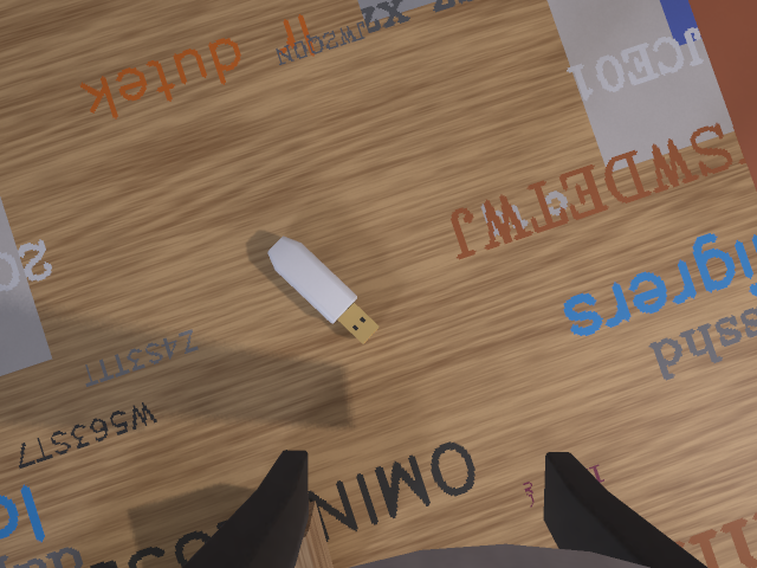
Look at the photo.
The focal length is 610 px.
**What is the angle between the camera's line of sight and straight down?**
3°

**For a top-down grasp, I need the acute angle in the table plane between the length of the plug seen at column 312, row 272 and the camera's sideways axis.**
43°

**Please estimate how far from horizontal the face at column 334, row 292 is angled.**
0°

